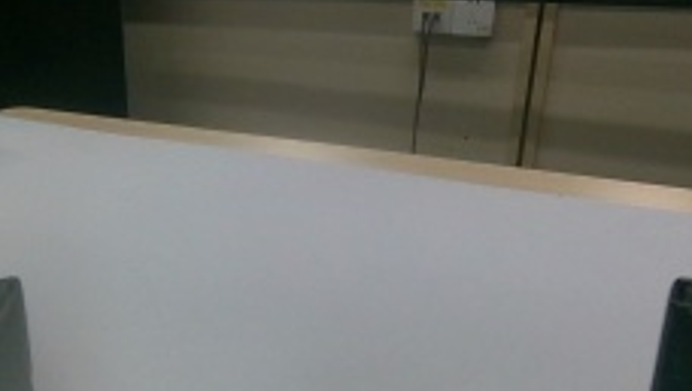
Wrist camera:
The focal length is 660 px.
Q: Estimate the distance from the camera to the surface at (459, 59). Use meters. Number only.
A: 1.496
Q: Estimate the distance from the camera to the surface at (432, 37). Use meters. Number only.
A: 1.494
Q: Estimate the distance from the camera to the surface at (462, 110). Use meters. Number only.
A: 1.533
Q: Estimate the distance from the camera to the surface at (138, 286). Use meters. Number only.
A: 0.320
Q: Estimate the distance from the camera to the surface at (47, 150). Use meters. Number only.
A: 0.513
Q: Estimate the distance from the camera to the surface at (329, 237). Use meters. Number only.
A: 0.372
Q: What's the depth to the surface at (481, 310) in meters? Number only.
A: 0.306
